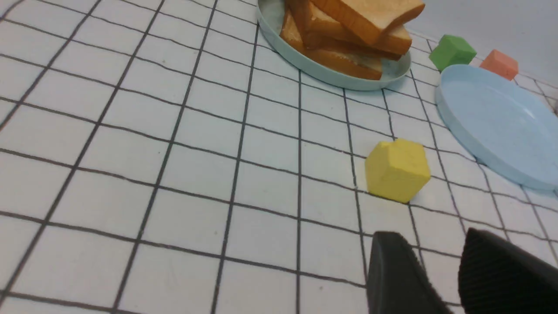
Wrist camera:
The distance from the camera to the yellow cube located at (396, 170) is 11 inches.
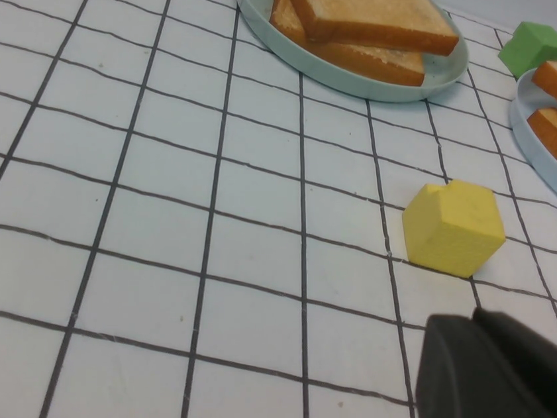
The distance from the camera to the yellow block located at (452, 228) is 12 inches.
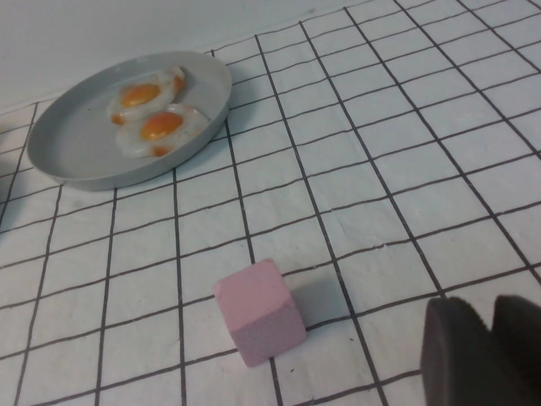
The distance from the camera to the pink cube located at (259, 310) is 10 inches.
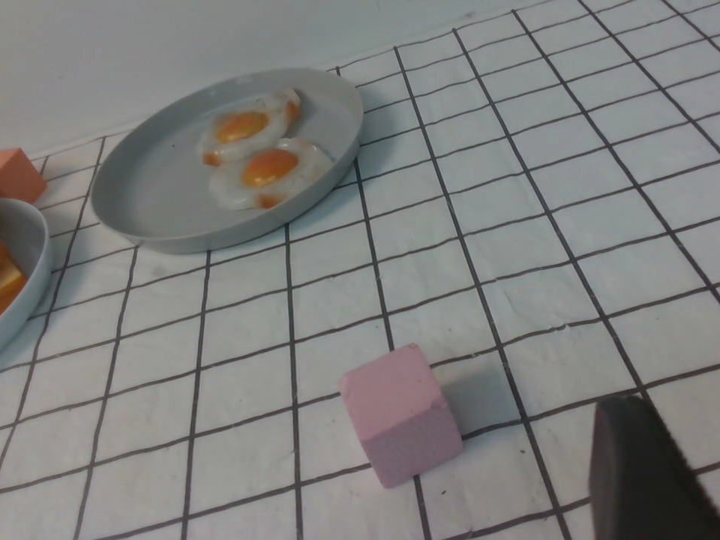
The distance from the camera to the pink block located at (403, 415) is 10 inches.
